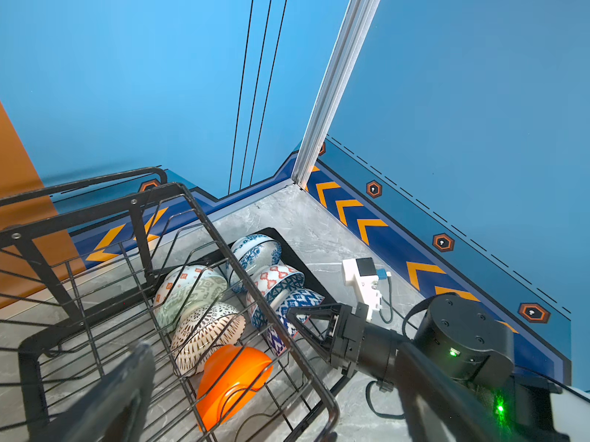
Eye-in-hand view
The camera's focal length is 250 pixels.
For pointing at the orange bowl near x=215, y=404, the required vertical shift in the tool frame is down.
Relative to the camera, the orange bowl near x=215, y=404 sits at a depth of 0.297 metres.
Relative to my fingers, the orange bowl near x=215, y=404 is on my left.
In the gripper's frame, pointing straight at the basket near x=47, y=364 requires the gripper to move down.
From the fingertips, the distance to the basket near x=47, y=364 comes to 0.439 metres.
